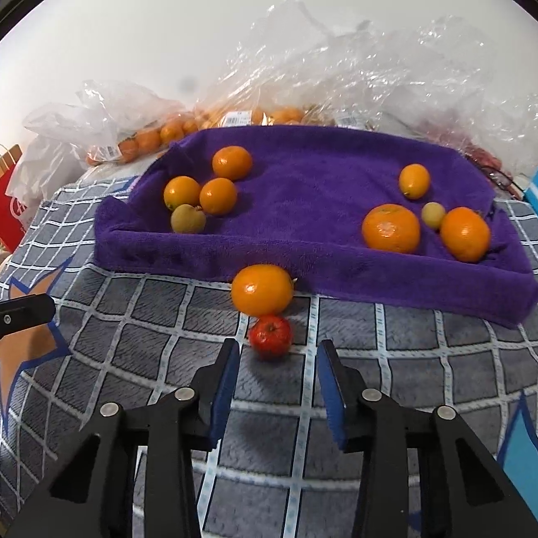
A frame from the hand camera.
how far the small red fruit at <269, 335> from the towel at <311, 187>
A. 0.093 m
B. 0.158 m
B

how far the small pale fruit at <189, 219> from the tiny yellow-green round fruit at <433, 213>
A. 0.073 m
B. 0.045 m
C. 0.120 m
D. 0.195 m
D

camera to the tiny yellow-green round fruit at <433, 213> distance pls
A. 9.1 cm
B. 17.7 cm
B

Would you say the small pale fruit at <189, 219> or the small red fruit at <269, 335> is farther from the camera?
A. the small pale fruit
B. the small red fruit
A

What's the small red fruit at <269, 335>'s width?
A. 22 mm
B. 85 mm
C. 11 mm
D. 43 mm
A

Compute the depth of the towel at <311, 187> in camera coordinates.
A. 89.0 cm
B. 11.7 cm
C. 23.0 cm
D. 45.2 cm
C

